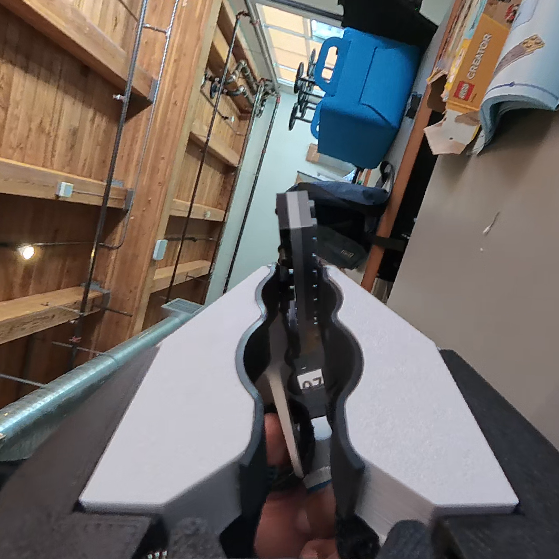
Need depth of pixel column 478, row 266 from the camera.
The camera is 12.7 inches from pixel column 478, row 266.
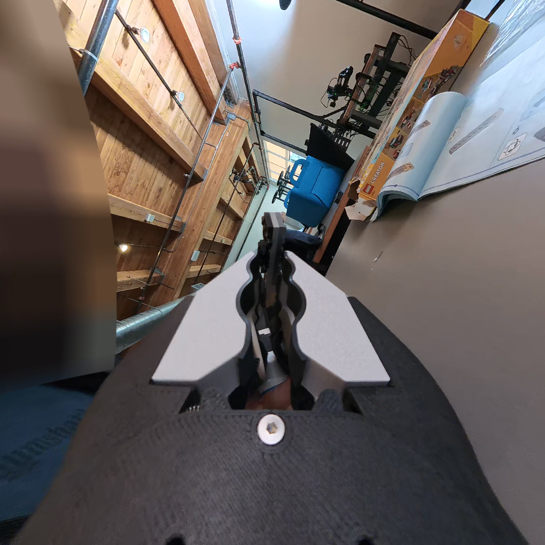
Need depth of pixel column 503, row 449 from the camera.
The camera is 4.0 inches from pixel column 503, row 449.
